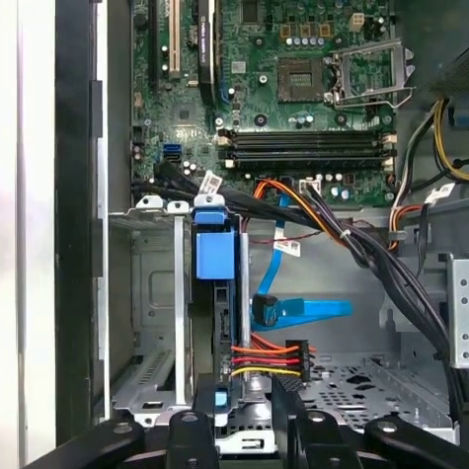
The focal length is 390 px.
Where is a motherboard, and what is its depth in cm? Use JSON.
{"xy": [248, 96], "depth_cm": 36.9}
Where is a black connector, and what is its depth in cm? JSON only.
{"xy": [300, 354], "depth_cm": 22.9}
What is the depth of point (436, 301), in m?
0.37
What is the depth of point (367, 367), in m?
0.36
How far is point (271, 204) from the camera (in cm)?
30.2
